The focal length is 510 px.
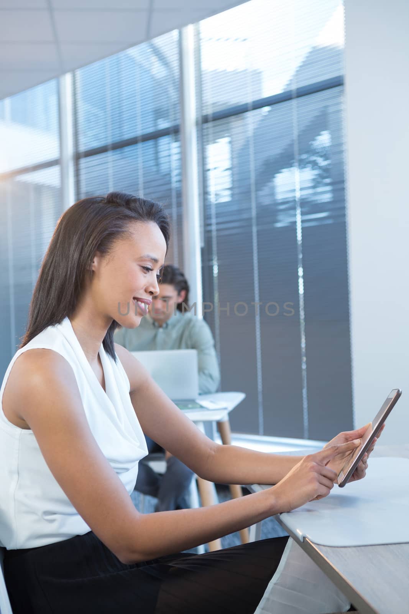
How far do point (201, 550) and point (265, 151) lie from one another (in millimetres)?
2359

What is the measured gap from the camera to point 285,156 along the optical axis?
3.21 meters

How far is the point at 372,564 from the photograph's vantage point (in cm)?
64

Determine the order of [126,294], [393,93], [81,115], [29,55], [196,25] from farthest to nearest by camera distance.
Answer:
[81,115], [196,25], [29,55], [393,93], [126,294]

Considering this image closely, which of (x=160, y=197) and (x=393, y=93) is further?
(x=160, y=197)

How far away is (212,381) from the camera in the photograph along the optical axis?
2.80m

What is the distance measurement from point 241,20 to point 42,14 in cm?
142

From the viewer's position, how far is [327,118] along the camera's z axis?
3.05 m

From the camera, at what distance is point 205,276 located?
3588 mm

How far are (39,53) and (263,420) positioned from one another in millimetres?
2606

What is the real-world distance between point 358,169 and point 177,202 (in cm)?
164

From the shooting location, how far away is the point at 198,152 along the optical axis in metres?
3.60

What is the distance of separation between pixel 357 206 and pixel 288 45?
4.83 ft

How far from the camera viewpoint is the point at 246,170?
3.37 m

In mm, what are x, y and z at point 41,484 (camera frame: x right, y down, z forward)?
(-299, 324, 933)

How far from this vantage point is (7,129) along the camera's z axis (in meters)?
4.78

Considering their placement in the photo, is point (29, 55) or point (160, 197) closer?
point (29, 55)

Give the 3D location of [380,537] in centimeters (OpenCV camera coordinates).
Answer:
(25, 32, 71)

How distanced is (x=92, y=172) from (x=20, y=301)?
1.50 m

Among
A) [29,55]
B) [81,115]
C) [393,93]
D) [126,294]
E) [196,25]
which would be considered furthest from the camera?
[81,115]

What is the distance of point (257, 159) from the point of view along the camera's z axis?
10.9 ft

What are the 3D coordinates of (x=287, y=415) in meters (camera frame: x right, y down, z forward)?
(0.52, 0.69, 3.22)

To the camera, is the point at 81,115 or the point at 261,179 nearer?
the point at 261,179
